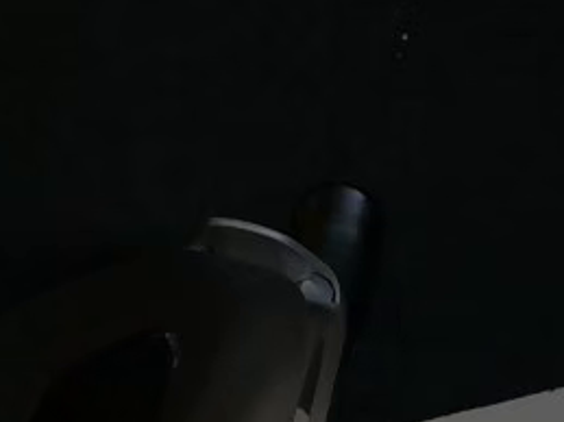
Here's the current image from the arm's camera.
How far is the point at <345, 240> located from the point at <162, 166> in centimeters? 14.3cm.
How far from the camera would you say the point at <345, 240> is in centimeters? 61.4cm.
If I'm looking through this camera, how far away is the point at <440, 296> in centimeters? 63.8cm.
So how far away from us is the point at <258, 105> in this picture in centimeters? 63.3cm.
